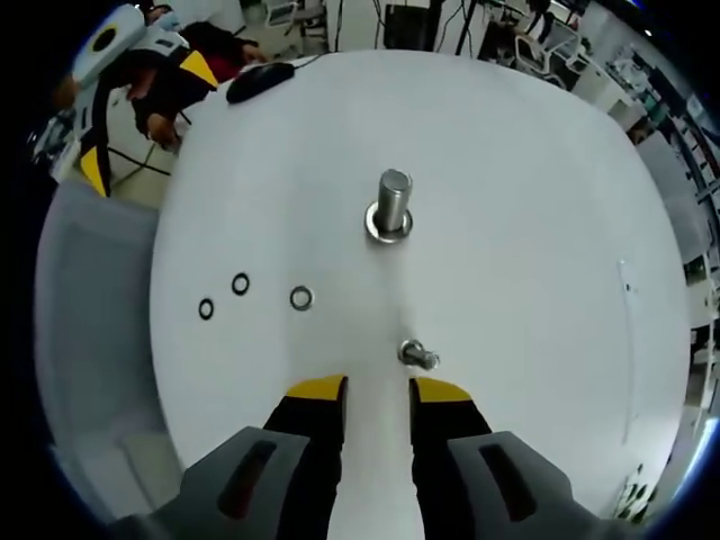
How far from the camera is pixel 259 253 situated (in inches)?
7.25

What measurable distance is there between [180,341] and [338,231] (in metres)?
0.179

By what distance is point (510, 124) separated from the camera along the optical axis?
0.235 metres

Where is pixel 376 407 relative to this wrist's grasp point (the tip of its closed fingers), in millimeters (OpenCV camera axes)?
(2, 35, 31)

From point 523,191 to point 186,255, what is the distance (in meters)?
0.352

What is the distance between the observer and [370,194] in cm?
19.8

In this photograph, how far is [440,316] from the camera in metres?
0.173

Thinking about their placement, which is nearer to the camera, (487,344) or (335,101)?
(487,344)

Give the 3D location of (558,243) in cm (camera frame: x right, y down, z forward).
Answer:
(20.0, -3.3, 19.1)

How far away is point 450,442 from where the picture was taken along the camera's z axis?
55mm

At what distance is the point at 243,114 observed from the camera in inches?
9.11

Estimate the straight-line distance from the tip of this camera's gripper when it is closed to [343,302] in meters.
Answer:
0.069

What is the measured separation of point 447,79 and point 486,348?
1.204ft

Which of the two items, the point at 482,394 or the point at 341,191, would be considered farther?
the point at 341,191

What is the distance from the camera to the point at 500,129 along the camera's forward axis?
230 millimetres

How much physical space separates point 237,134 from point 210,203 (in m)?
0.100

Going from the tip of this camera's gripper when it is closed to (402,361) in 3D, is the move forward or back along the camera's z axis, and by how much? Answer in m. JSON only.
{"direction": "forward", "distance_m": 0.039}

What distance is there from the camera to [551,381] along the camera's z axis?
0.516 feet

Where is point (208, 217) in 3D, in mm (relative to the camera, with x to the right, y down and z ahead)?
(-158, -57, 193)

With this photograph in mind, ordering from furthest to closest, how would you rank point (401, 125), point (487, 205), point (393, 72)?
point (393, 72) > point (401, 125) > point (487, 205)

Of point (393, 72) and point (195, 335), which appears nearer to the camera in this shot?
point (195, 335)

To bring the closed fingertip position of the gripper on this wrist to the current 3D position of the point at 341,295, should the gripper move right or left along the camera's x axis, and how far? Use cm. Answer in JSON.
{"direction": "left", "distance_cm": 2.4}

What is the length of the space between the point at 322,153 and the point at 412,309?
0.168 meters

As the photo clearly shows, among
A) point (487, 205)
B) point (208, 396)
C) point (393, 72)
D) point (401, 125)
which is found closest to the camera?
point (208, 396)

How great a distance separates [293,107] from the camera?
9.09 inches

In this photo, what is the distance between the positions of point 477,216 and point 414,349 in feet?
0.423

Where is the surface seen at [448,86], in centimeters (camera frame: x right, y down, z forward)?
(11.6, -27.3, 25.0)
